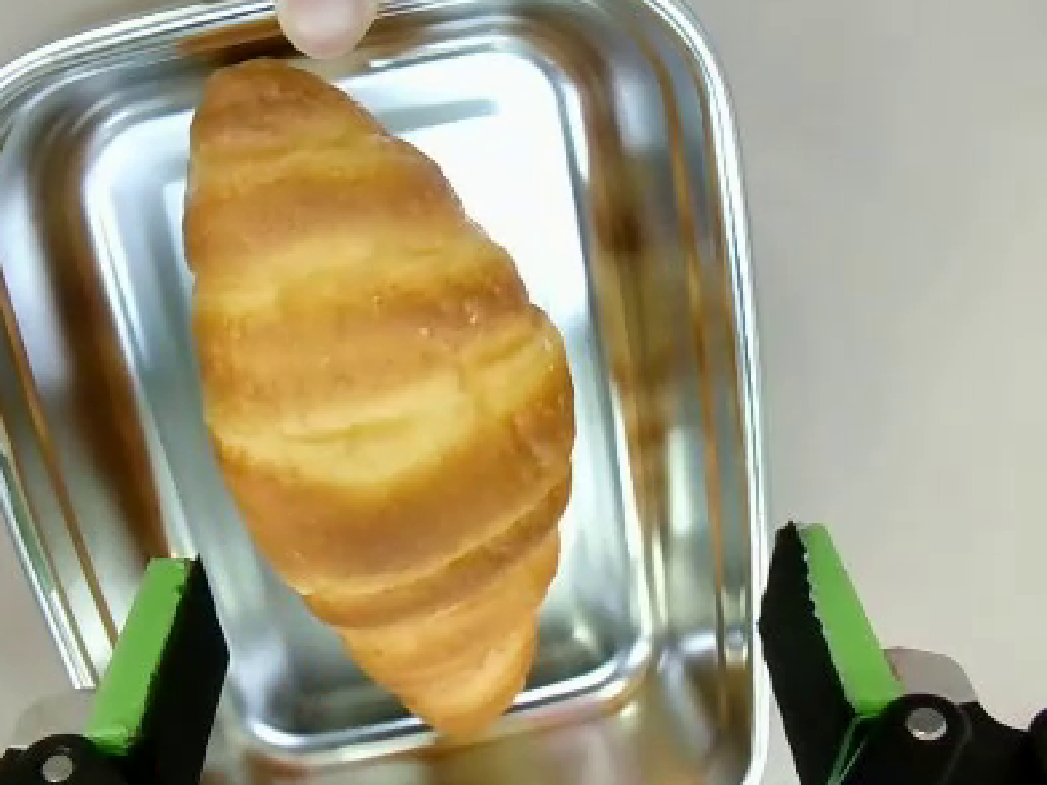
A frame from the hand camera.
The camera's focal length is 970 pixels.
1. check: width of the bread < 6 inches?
yes
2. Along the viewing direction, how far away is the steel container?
approx. 6.7 inches
